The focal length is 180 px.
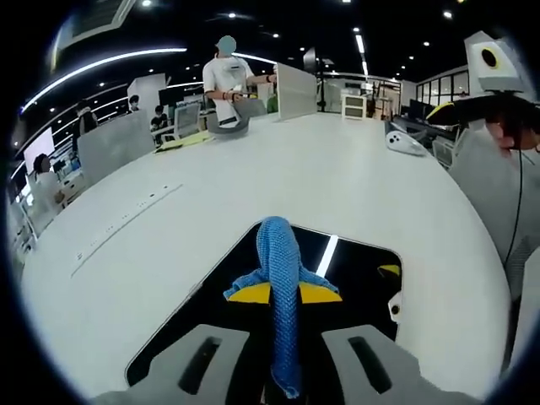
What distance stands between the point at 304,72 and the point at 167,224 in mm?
1389

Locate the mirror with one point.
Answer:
(363, 278)

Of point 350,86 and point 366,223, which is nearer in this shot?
point 366,223

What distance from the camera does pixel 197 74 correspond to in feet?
13.981

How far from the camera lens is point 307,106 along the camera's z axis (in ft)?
4.159

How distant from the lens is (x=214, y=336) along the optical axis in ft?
0.170

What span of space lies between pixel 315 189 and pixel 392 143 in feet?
1.289

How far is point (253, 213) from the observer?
22.4 cm

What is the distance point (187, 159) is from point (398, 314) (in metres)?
0.555

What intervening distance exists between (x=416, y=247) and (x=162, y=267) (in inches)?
10.91

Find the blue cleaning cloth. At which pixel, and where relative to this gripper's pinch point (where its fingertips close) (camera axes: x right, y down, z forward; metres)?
(280, 287), offset (0.003, -0.003, -0.028)

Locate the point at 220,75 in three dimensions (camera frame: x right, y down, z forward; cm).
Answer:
(-50.0, -109.2, 113.2)

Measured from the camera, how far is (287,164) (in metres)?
0.356

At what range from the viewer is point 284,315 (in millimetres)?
82

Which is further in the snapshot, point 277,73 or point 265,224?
point 277,73

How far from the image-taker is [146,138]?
732mm

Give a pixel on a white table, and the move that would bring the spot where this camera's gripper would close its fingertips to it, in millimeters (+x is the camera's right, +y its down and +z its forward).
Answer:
(337, 177), offset (103, -101, 174)

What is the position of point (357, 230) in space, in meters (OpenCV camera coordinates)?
(0.086, 0.027, 0.186)

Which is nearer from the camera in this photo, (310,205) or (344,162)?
(310,205)

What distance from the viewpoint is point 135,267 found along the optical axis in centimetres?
14.5
